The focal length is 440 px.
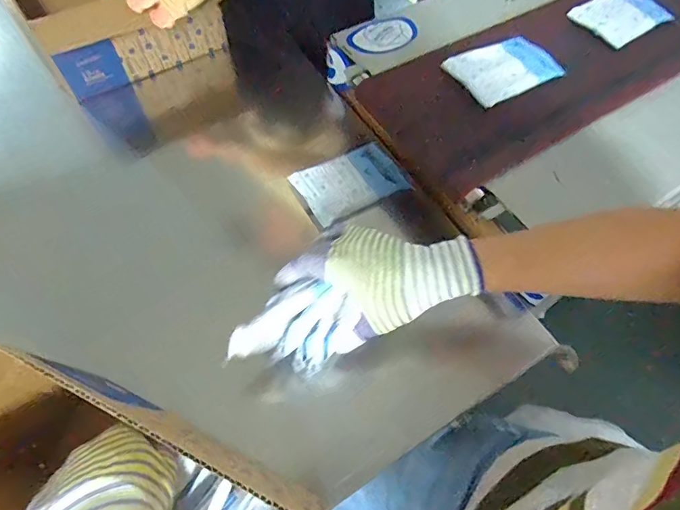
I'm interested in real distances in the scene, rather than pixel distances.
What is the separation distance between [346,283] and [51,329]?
0.759m

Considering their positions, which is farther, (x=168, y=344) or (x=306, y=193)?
(x=168, y=344)

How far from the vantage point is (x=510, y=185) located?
580 millimetres

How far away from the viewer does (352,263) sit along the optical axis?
37.1cm

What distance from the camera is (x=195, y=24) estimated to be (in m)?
0.635

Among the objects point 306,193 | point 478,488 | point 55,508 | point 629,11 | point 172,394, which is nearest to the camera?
point 55,508

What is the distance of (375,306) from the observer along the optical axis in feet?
1.235

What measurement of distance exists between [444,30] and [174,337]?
103.3cm

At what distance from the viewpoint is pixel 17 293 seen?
83.7 centimetres

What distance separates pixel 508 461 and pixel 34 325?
0.868 m

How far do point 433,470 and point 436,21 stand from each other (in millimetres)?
1114

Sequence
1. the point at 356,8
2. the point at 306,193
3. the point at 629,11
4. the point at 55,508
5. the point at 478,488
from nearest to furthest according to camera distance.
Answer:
1. the point at 55,508
2. the point at 478,488
3. the point at 306,193
4. the point at 629,11
5. the point at 356,8

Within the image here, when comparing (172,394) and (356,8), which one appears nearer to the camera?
(356,8)

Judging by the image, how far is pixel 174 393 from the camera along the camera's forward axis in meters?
0.888

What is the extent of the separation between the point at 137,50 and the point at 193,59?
82mm

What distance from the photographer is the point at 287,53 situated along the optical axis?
0.740 metres

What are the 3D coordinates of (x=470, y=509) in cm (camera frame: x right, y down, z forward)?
(13.1, 25.5, 44.4)

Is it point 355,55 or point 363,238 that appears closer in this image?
point 363,238

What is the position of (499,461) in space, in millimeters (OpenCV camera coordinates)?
(164, 213, 456)

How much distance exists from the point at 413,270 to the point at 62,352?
2.698 feet

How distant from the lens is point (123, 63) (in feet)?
2.023

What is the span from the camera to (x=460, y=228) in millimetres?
552

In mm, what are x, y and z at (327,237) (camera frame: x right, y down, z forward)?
(-12, -17, 424)
